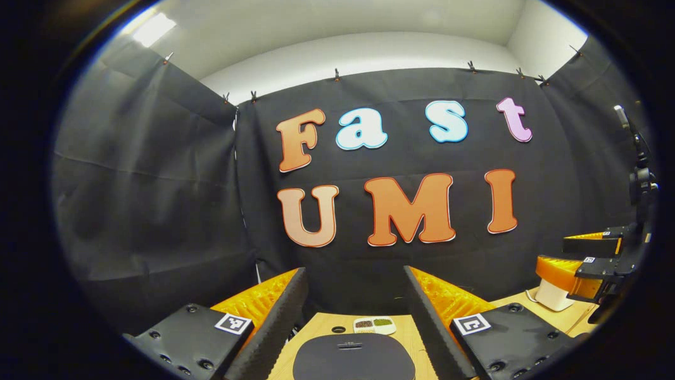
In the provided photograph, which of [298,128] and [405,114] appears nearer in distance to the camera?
[405,114]

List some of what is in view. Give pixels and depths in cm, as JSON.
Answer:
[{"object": "light wooden table", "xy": [320, 323], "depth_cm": 70.0}]

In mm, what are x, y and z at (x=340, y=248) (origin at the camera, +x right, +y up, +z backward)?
(13, -310, -909)

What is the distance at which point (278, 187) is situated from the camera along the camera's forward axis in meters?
1.079

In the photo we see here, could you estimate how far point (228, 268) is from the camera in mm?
841

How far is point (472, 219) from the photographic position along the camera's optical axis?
0.681m

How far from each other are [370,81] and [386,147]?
472 millimetres

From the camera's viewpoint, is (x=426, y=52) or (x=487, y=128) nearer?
(x=487, y=128)

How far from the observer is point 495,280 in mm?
578

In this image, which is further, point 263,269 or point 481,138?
point 263,269

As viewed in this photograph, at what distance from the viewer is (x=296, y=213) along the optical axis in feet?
3.366

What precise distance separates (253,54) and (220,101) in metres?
0.969

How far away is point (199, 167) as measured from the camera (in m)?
0.825

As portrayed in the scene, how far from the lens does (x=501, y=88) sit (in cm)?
64.2

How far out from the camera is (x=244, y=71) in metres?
1.367

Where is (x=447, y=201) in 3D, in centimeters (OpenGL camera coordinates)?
(44.3, -5.5, -72.7)

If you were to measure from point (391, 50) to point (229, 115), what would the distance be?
1.215 m

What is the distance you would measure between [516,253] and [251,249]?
1.362 meters
